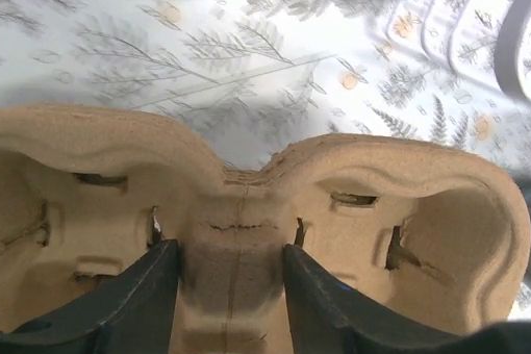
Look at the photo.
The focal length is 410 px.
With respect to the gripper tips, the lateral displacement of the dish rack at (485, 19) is 15.1 cm right.
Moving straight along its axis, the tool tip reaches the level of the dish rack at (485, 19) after 15.7 cm.
